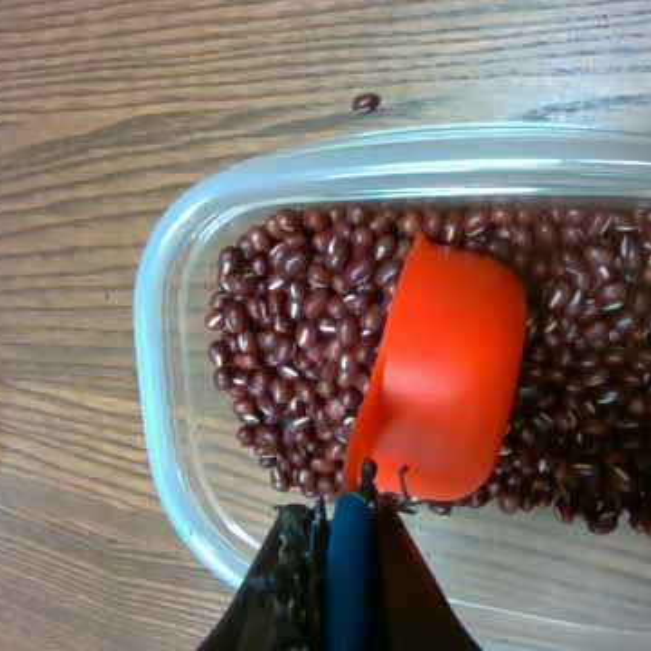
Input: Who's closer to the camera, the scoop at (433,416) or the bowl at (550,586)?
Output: Going with the scoop.
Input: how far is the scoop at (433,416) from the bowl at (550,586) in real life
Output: Best guess: 12.1cm.
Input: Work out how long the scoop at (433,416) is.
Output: 5.5cm or so.
